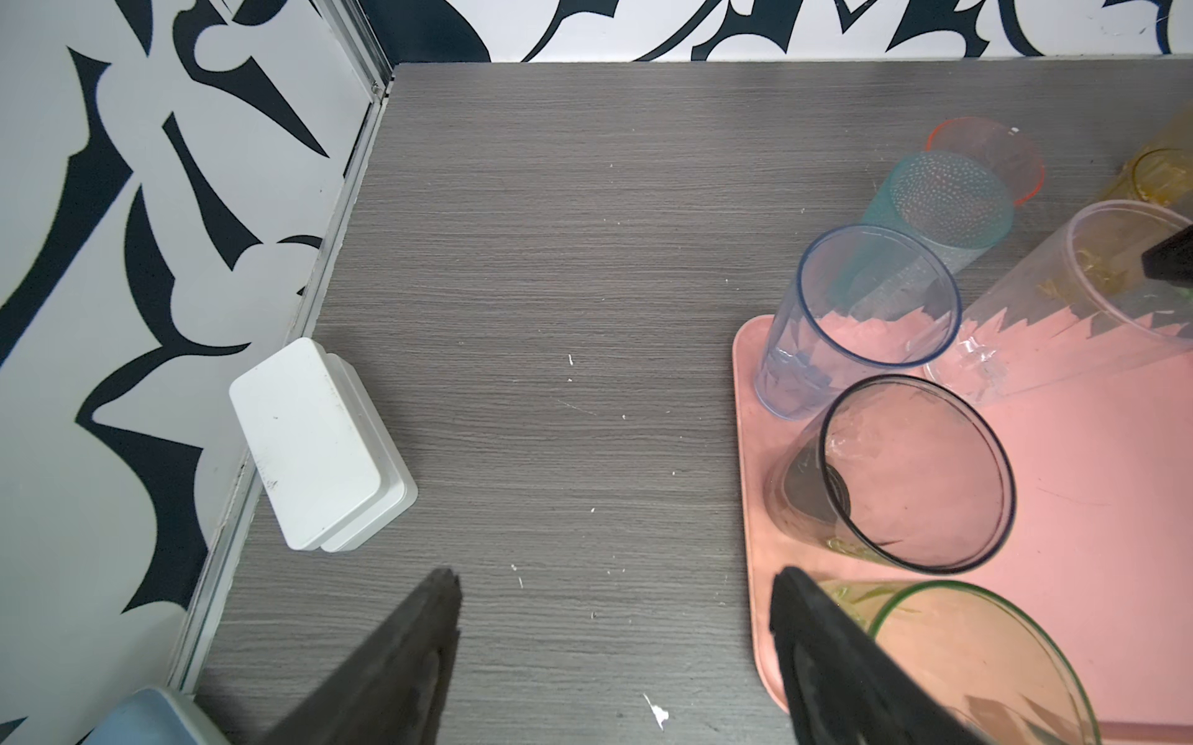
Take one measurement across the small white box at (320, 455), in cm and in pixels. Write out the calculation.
Physical size ≈ 14.9 cm
Edges: (268, 357), (365, 540)
Apparent size = √((365 - 268)² + (540 - 357)²) = 207 px
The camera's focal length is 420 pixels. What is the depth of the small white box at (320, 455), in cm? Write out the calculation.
Depth = focal length × physical size / apparent size = 420 × 14.9 / 207 = 30.2 cm
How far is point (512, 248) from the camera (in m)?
0.416
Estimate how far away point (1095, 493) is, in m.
0.312
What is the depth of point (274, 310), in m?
0.429
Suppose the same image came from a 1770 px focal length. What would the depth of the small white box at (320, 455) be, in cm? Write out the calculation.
Depth = focal length × physical size / apparent size = 1770 × 14.9 / 207 = 127.4 cm
